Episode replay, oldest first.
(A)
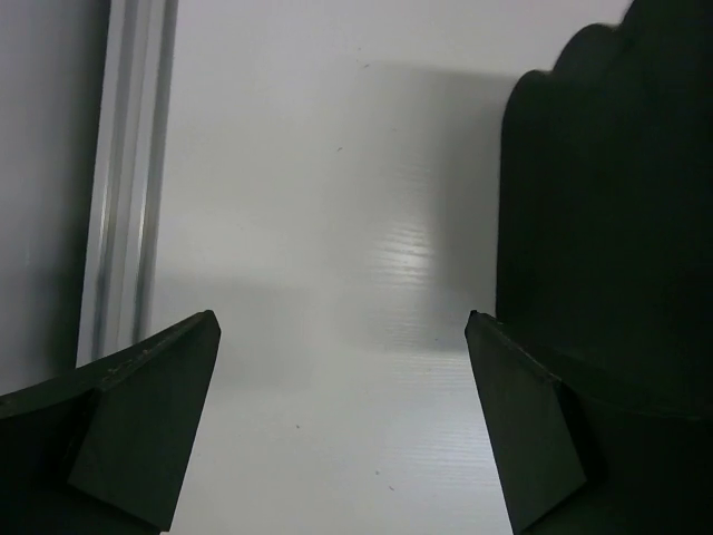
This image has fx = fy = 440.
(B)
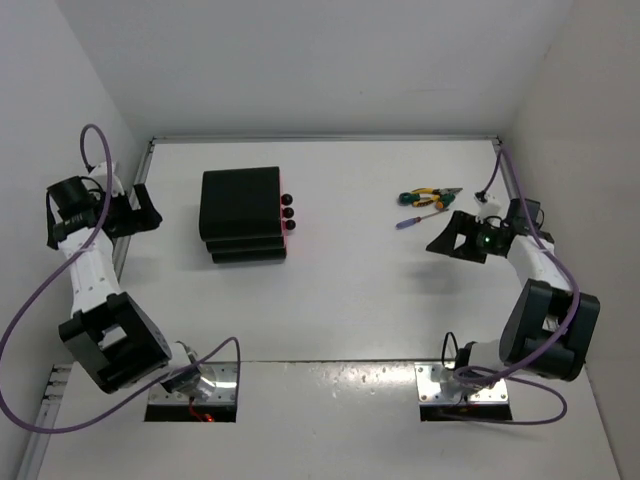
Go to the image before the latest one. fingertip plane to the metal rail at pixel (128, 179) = 16 cm
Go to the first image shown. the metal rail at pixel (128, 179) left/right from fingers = Left: 15 cm
